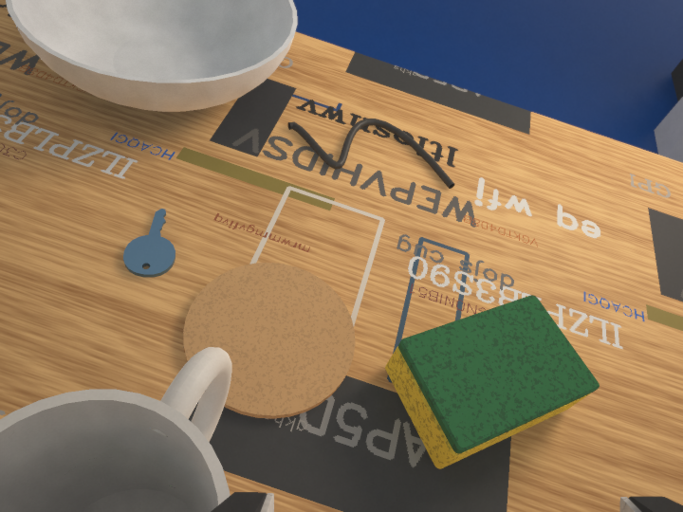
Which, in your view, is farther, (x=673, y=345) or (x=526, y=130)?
(x=526, y=130)

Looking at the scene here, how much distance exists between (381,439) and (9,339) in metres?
0.178

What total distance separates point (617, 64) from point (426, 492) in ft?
7.468

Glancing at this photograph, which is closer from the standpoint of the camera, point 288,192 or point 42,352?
point 42,352

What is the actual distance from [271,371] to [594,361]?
0.183 m

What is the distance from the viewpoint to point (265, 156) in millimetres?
346

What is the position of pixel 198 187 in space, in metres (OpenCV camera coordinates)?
(-0.086, -0.042, 0.320)

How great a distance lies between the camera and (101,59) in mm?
364

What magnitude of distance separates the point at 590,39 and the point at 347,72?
84.06 inches

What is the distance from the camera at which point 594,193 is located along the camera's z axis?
0.391m

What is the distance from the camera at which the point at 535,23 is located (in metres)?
2.142

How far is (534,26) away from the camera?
212.5cm

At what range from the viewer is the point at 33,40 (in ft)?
0.953

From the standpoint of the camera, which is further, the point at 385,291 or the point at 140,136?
the point at 140,136

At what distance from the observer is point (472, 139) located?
1.316 ft

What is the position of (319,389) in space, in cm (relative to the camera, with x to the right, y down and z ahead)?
(-1.1, 6.4, 25.4)

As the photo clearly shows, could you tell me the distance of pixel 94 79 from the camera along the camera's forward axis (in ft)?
0.953
